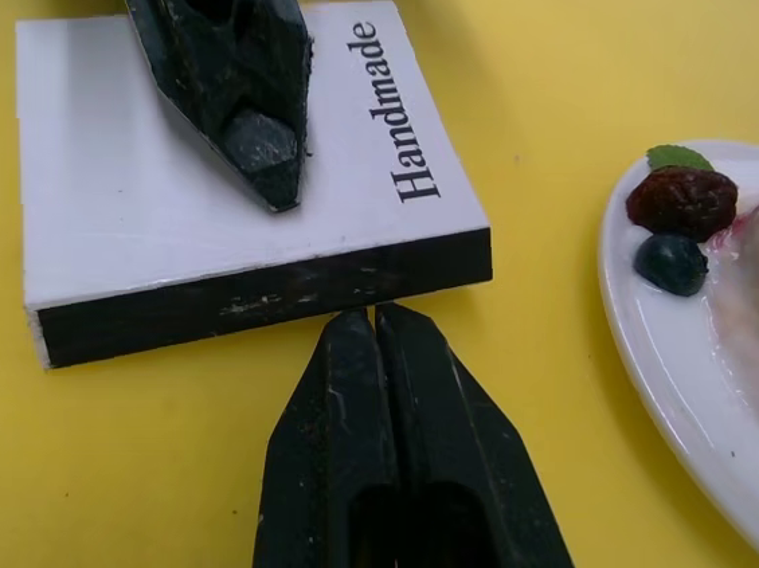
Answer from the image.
the black strip distance from viewpoint - 93 mm
object length the black strip - 84 mm
